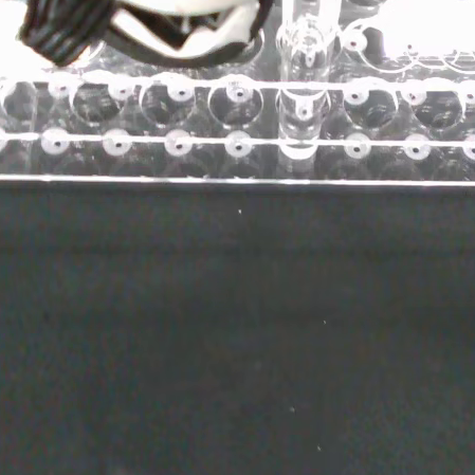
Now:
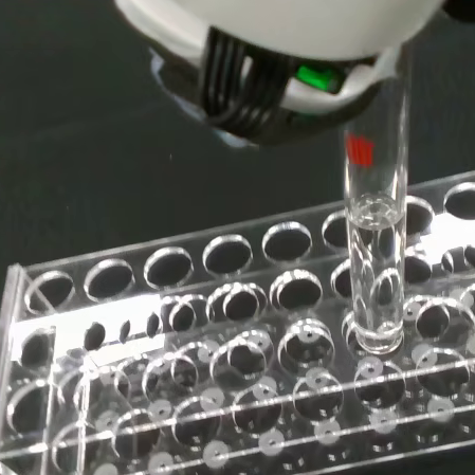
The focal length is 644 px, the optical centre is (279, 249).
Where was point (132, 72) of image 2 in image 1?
out of view
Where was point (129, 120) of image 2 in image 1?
out of view
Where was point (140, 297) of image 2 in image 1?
out of view
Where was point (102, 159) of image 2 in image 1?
out of view
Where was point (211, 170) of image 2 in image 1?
out of view
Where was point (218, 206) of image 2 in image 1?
out of view
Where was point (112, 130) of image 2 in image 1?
out of view
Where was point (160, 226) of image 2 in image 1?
out of view
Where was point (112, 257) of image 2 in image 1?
out of view
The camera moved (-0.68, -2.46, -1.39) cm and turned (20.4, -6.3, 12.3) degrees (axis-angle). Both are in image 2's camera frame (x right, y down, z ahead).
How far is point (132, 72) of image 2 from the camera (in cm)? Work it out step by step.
Match in image 1: out of view, so can't triangulate
Depth by eye ≈ 46.3 cm
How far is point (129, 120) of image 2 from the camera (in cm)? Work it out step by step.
Match in image 1: out of view, so can't triangulate
Depth by eye ≈ 43.0 cm
